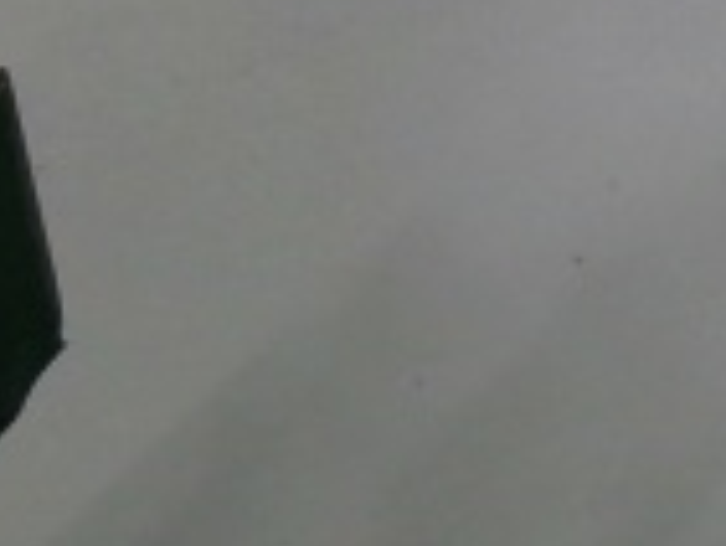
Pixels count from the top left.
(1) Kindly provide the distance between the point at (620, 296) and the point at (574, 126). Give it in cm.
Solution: 2.3 centimetres
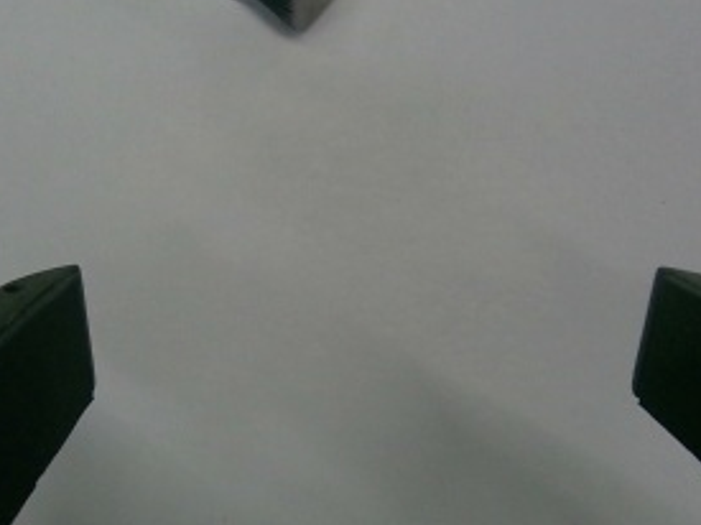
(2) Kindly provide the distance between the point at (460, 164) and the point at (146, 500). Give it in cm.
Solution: 12.6 centimetres
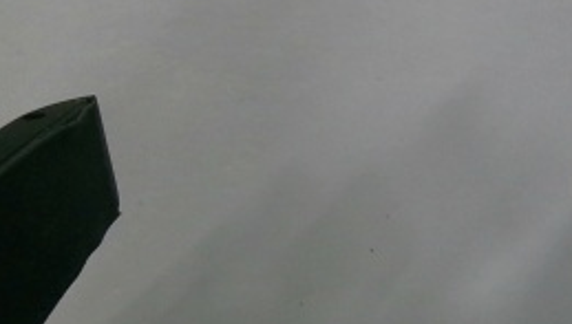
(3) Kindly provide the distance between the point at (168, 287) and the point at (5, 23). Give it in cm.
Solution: 10.7 centimetres
